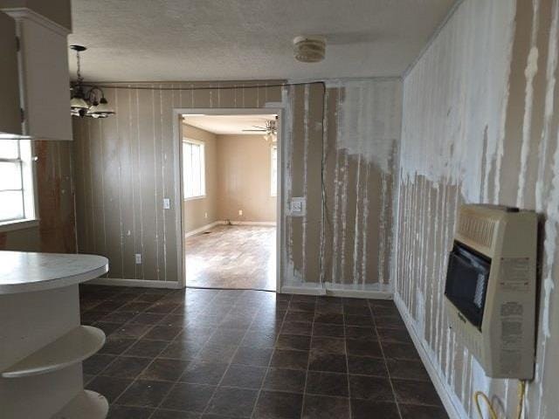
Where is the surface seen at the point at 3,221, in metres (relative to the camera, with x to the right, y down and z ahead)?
(-2.76, 0.12, 3.69)

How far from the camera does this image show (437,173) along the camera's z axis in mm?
2650

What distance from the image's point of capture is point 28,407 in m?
1.78

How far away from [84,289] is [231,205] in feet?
18.7

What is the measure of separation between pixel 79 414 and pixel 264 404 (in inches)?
41.6

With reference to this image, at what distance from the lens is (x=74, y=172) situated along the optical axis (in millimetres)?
4672

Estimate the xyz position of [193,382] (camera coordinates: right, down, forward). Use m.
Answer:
(-0.61, 1.22, 2.59)

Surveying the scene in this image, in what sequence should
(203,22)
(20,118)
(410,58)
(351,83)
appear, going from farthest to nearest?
(351,83)
(410,58)
(203,22)
(20,118)

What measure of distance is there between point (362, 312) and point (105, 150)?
3649mm

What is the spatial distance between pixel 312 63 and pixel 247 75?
34.5 inches

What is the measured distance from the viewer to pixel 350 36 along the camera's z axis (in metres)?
2.88

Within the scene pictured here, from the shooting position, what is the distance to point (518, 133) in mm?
1521

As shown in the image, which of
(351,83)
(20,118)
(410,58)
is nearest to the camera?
(20,118)

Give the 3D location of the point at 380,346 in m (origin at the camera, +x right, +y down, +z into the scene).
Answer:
(0.86, 1.17, 3.13)

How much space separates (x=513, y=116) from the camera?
157cm

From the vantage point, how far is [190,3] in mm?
2342

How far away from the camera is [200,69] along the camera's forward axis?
153 inches

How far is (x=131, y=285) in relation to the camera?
15.5ft

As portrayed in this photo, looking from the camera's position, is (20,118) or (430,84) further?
(430,84)

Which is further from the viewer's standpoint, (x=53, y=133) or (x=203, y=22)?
(x=203, y=22)

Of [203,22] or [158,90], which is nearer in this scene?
[203,22]

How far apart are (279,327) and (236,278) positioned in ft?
5.69

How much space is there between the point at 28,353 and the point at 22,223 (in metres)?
2.59
